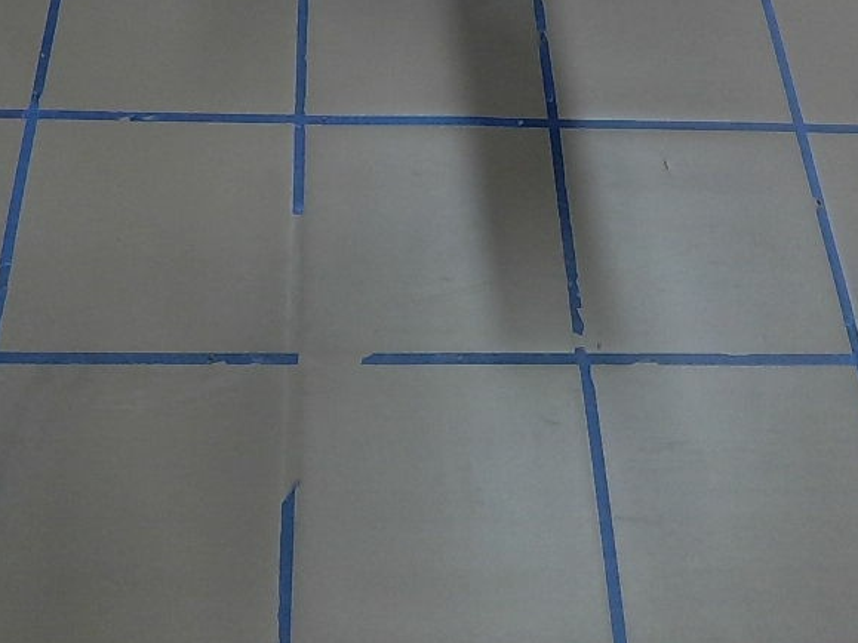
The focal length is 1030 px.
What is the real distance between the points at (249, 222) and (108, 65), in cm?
22.3
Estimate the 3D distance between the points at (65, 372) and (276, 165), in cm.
25.8
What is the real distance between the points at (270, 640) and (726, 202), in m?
0.547
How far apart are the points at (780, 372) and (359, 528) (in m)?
0.375
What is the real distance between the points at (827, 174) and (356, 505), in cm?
53.6
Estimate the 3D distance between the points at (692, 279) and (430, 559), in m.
0.337
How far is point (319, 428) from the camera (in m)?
0.824
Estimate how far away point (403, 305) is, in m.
0.878
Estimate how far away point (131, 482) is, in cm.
79.8
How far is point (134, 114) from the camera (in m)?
0.960
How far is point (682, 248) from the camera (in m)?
0.918
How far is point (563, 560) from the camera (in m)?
0.779
